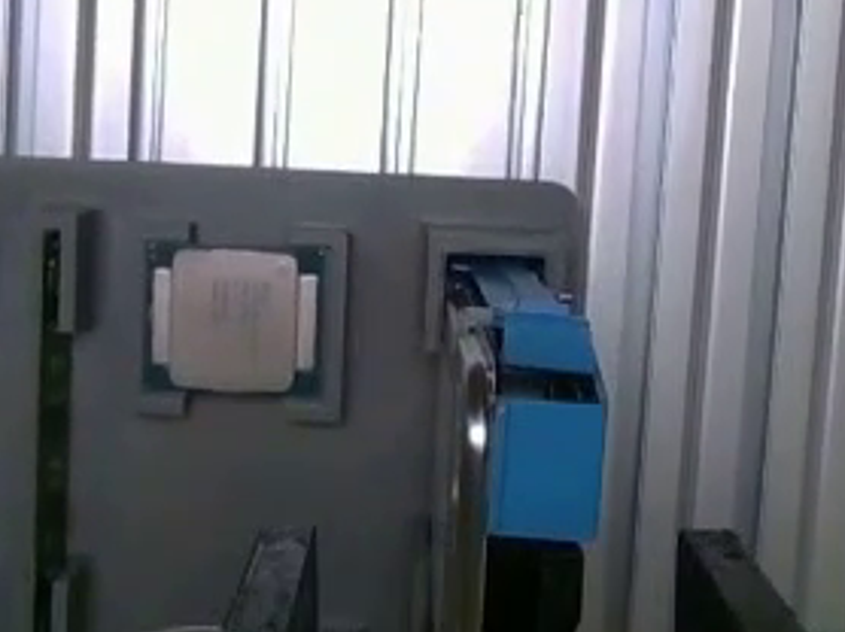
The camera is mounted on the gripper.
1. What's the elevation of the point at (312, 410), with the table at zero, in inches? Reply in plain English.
The point at (312, 410) is 0.7 inches above the table.
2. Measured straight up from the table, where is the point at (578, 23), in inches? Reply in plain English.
Measured up from the table, the point at (578, 23) is at 0.0 inches.
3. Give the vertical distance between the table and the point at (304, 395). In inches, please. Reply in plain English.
The point at (304, 395) is 0.6 inches above the table.
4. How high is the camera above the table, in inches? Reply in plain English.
The camera is 14.8 inches above the table.
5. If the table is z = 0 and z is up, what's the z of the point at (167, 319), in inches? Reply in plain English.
The point at (167, 319) is 0.8 inches above the table.
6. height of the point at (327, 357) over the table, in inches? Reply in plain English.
Relative to the table, the height of the point at (327, 357) is 0.7 inches.
